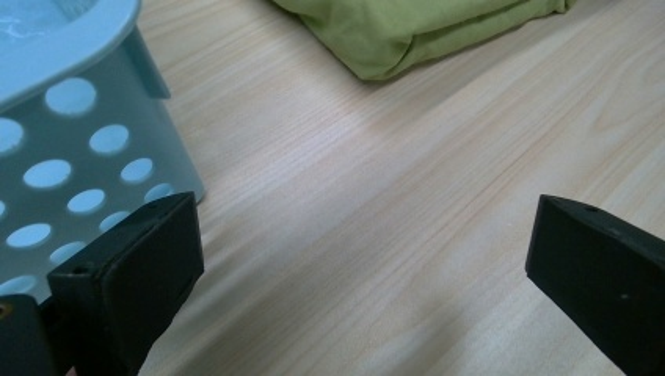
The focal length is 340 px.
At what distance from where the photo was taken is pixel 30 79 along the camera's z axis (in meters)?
0.06

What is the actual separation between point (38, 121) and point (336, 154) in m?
0.10

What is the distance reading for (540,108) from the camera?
0.542 ft

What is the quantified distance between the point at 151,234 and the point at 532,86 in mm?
183

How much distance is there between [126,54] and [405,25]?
108 millimetres

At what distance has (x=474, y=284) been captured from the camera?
12.4cm

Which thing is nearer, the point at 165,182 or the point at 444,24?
the point at 165,182

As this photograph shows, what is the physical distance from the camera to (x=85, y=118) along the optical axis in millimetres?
74

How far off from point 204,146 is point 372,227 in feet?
0.27

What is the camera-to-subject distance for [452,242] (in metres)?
0.13

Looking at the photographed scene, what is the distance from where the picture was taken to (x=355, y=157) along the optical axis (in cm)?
14.9

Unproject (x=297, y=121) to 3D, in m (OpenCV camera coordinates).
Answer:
(-0.016, -0.031, 0.158)

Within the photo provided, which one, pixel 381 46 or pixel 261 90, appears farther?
pixel 261 90

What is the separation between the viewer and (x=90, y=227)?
0.10 m

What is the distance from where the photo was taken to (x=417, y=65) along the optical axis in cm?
17.7

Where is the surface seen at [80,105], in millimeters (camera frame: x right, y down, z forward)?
(-53, -18, 72)

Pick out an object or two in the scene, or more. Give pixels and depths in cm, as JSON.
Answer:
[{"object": "cloth", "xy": [408, 30], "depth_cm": 13.9}, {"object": "basket wall", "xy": [71, 157], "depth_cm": 8.0}]

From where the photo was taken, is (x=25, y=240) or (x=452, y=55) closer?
(x=25, y=240)
